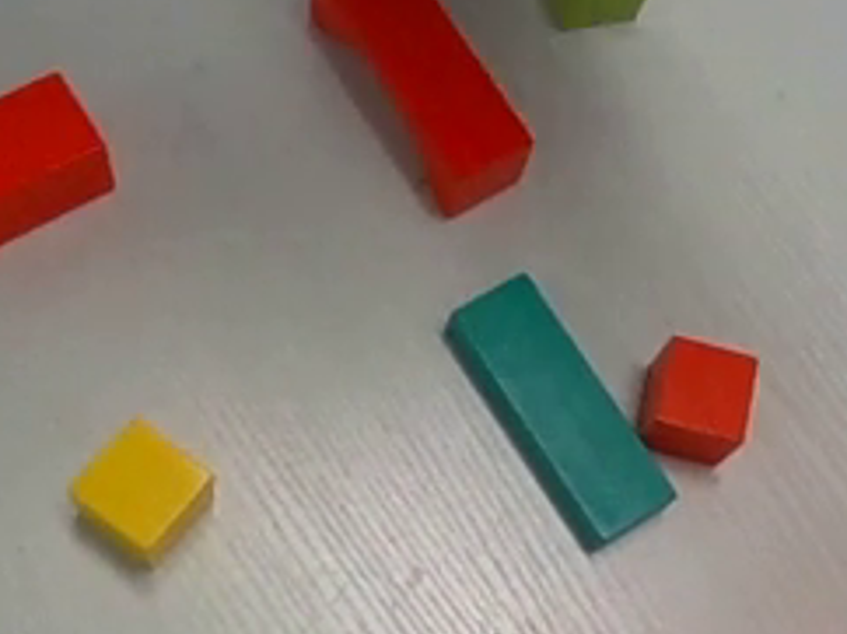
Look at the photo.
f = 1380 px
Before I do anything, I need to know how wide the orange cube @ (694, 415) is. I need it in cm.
3
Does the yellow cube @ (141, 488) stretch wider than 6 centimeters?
No
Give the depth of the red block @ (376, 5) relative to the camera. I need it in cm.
37
